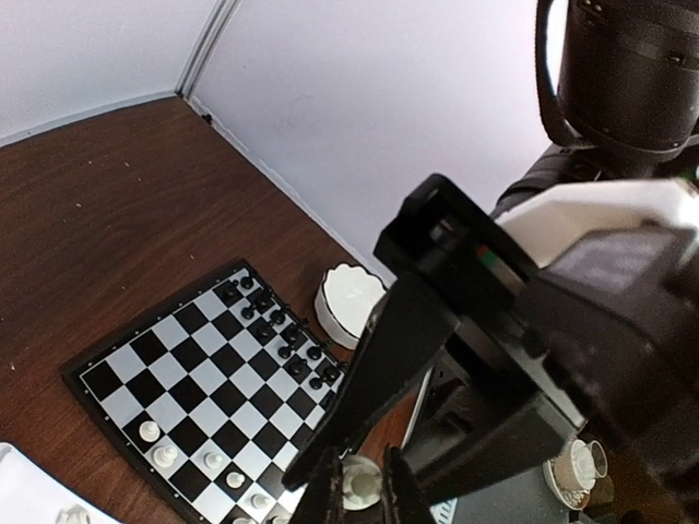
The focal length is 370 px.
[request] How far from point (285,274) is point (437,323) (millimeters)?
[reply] 461 millimeters
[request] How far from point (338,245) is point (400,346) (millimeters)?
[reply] 567 millimeters
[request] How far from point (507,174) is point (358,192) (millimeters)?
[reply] 264 millimeters
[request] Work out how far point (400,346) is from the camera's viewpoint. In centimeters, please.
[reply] 9.7 centimeters
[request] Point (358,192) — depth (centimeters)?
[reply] 65.6 centimeters
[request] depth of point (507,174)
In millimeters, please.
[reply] 548 millimeters
